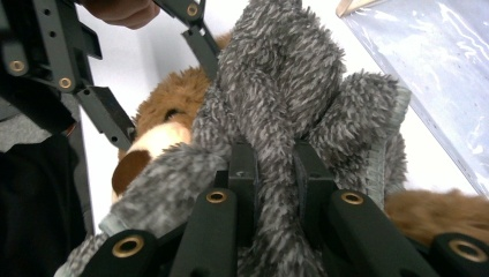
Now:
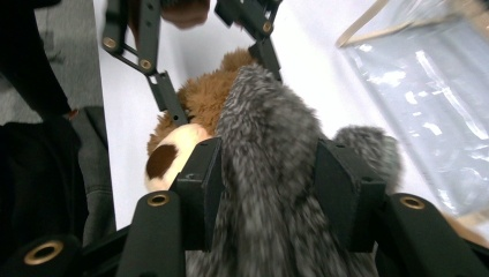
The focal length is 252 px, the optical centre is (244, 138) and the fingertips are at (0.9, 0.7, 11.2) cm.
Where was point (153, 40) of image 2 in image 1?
[66, 53]
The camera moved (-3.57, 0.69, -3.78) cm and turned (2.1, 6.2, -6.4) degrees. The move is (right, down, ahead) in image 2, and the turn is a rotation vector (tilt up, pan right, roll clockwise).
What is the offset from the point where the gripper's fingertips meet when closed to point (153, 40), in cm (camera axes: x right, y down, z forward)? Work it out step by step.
Same point in image 1: (66, 53)
Lens distortion: small
Corrected for the turn = (66, 53) rotated by (-2.1, -6.2, 6.4) degrees = (36, 34)
Shift in x = 36 - 153 = -117 px
Pixels from centre = 36 - 244 = -208 px
Depth = (focal length * move right - pixels from centre * move ahead) / shift = (252 * (-3.57) - (-208) * (-3.78)) / (-117) = (-899.64 - 786.24) / (-117) = -1685.88 / (-117) = 14.4 cm
Right of the camera = (x - centre x) * depth / focal length = (153 - 244) * 14.4 / 252 = -5.2 cm
Down from the camera = (y - centre y) * depth / focal length = (40 - 138) * 14.4 / 252 = -5.6 cm
From the fingertips = (right, down, depth) - fingertips = (-5.2, -5.6, 14.4) - (0.9, 0.7, 11.2) = (-6.1, -6.3, 3.2) cm
Is that point where the fingertips would close? no
